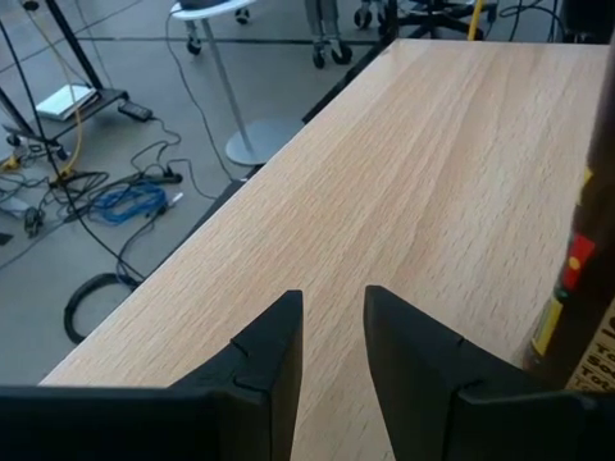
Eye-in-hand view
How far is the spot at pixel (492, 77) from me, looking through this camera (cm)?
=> Estimated at 23.5 centimetres.
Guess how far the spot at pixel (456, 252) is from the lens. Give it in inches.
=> I'd say 5.9 inches.
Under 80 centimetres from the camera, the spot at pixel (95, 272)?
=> nope
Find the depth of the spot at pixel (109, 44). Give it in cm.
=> It's roughly 347.6 centimetres from the lens.
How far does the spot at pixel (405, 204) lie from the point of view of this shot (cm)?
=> It's roughly 17.4 centimetres from the lens.
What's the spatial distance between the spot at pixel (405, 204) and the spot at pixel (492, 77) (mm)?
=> Best guess: 116 millimetres.
